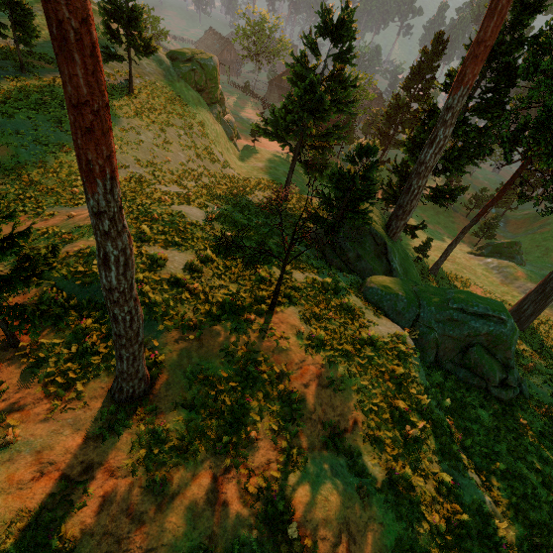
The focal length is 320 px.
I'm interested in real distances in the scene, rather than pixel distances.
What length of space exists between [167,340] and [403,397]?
8.20 meters

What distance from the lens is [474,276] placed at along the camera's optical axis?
119 feet

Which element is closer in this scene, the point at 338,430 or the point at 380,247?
the point at 338,430

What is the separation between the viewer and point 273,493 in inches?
297

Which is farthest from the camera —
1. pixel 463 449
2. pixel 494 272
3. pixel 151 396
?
pixel 494 272

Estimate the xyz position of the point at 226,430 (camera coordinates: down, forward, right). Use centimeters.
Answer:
(397, 834, -127)

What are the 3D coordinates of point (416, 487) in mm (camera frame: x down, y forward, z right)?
(5720, 8553, 3827)

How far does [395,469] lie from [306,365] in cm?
375

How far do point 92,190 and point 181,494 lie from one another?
6.57m

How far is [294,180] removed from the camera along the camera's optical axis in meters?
43.4

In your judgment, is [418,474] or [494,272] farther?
[494,272]

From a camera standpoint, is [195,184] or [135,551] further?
[195,184]

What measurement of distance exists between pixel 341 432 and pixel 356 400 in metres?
1.30

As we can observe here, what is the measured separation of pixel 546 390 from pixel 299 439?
19032 millimetres

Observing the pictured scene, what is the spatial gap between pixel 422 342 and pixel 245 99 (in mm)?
72162

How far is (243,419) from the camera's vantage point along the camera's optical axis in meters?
8.64

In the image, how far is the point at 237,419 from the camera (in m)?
8.59

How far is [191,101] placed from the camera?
116ft

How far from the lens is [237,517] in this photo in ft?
23.0

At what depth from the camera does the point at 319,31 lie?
22720 millimetres

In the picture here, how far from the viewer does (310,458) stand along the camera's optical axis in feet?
27.6

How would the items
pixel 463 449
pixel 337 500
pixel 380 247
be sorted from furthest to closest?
pixel 380 247
pixel 463 449
pixel 337 500

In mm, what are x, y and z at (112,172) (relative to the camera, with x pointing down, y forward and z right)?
(-1420, 4426, -2231)
